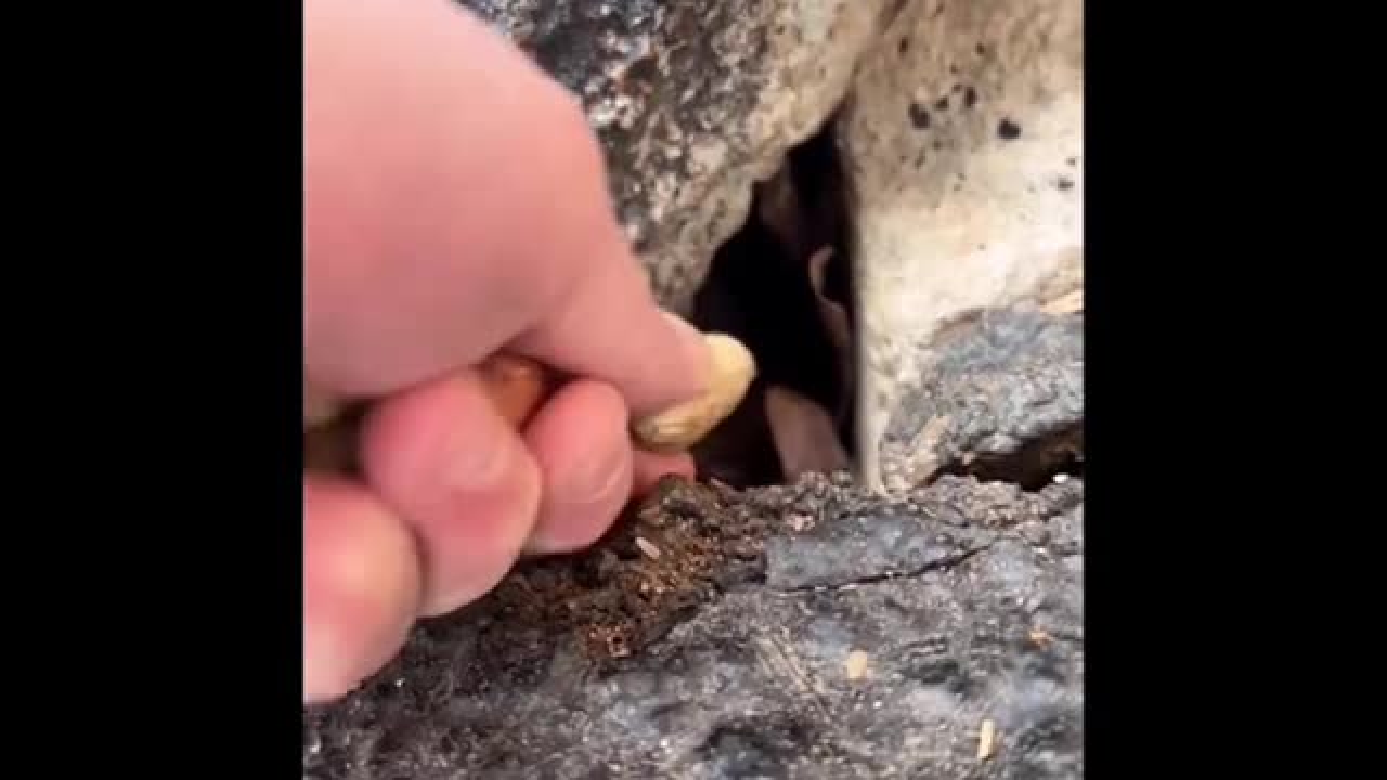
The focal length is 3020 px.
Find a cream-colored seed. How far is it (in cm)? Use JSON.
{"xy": [705, 406], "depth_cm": 34.9}
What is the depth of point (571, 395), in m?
0.324
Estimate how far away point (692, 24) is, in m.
0.396
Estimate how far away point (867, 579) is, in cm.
34.6
